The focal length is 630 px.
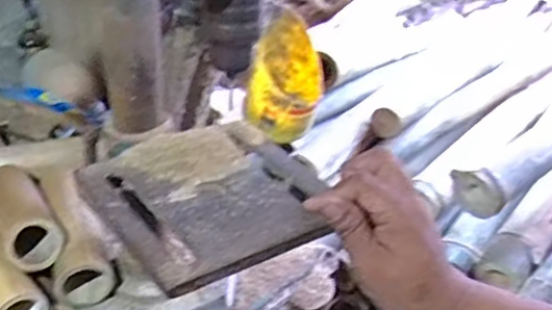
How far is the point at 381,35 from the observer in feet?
5.694

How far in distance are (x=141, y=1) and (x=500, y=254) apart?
0.602 metres

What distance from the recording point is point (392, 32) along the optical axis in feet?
5.762

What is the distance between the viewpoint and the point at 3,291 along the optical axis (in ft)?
1.780

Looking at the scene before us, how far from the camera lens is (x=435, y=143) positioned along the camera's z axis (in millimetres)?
1039

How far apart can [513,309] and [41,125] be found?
0.708 metres

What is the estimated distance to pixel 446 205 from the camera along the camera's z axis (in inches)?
34.90

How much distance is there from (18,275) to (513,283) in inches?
23.85

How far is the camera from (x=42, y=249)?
59.7cm

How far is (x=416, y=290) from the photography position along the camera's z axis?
0.446 meters

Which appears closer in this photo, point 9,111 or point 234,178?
point 234,178

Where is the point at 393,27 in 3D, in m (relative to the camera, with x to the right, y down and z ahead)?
(0.304, -0.334, 1.748)

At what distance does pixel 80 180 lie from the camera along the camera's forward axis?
1.604ft

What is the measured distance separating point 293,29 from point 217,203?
40.9cm

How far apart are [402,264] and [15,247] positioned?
372 millimetres

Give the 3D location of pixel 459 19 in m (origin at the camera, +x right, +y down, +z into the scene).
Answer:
(0.545, -0.404, 2.010)

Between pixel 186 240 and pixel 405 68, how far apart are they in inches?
59.20

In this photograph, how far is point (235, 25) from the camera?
1.329ft

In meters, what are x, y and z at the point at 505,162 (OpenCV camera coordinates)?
(0.682, 0.028, 1.983)
